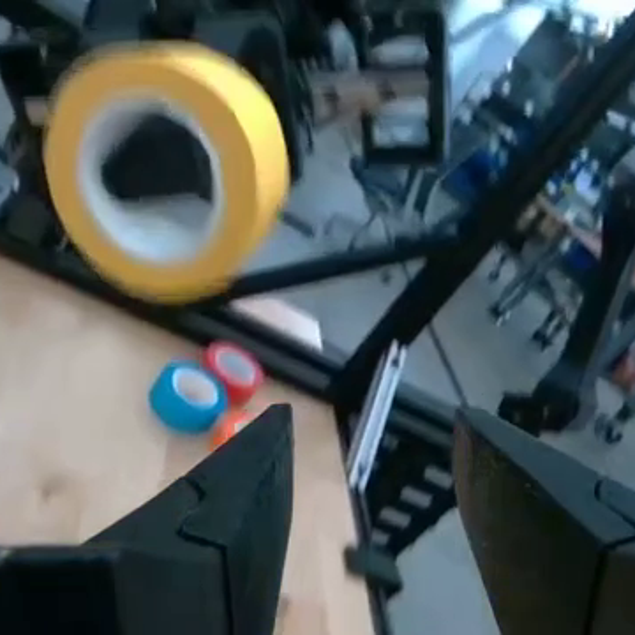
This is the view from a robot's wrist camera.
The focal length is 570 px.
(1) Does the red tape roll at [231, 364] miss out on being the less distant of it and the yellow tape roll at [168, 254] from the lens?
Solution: Yes.
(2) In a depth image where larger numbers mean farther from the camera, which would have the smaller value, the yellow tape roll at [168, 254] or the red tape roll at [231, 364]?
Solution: The yellow tape roll.
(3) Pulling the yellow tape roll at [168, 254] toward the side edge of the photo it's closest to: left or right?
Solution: Left.
